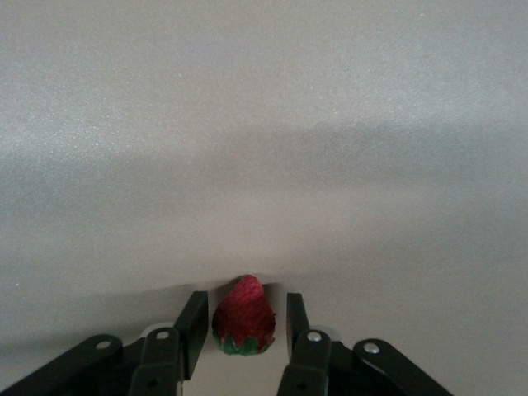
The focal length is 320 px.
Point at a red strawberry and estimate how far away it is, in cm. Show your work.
Position in the image: (244, 317)
Edge pixels: (230, 292), (256, 353)
Apparent size = √((256 − 230)² + (353 − 292)²) = 66 px
Actual size ≈ 2.9 cm
Depth = focal length × actual size / apparent size = 320 × 2.9 / 66 = 14.1 cm
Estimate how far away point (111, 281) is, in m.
0.158
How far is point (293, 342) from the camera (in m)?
0.126
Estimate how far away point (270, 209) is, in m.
0.159
